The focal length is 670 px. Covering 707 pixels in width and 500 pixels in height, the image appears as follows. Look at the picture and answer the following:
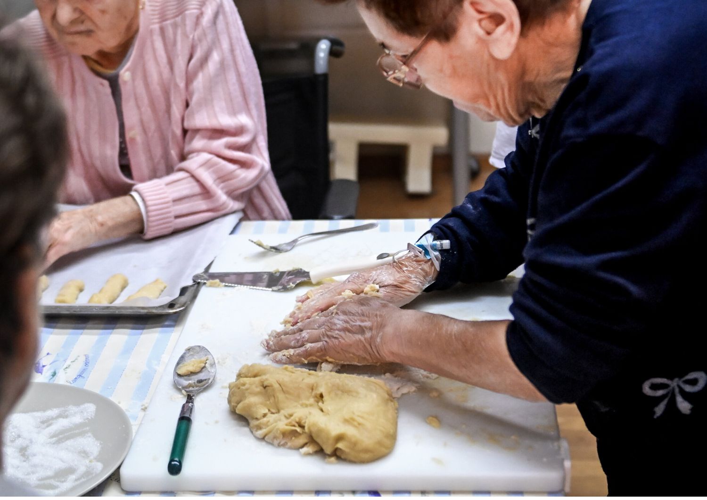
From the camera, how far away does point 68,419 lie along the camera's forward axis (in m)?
1.03

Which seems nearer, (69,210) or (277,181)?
(69,210)

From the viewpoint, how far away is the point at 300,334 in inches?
46.3

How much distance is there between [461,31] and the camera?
90 cm

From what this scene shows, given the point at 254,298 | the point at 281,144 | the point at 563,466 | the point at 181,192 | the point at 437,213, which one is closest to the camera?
the point at 563,466

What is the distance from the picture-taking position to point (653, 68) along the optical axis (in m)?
0.77

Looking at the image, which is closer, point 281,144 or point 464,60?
point 464,60

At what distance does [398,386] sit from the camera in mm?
1084

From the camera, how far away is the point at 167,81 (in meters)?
1.82

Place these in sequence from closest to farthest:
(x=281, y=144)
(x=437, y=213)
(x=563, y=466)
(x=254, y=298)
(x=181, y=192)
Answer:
(x=563, y=466)
(x=254, y=298)
(x=181, y=192)
(x=281, y=144)
(x=437, y=213)

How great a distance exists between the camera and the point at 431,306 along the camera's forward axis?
131cm

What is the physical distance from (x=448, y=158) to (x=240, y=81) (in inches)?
110

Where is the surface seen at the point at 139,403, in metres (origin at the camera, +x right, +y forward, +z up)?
(-0.36, 1.12, -0.26)

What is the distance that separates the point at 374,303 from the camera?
1178 millimetres

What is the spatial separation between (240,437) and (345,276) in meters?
0.51

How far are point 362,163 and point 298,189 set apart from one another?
6.91ft

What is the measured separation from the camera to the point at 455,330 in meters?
1.01

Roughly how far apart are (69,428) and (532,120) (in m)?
0.91

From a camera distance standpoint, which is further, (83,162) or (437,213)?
(437,213)

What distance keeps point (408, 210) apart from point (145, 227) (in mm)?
2472

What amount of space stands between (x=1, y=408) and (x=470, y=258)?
38.2 inches

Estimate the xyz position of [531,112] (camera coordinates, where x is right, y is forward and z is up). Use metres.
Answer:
(0.27, 1.02, 0.21)

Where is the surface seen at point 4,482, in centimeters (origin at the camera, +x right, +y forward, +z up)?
(-45, 85, -30)
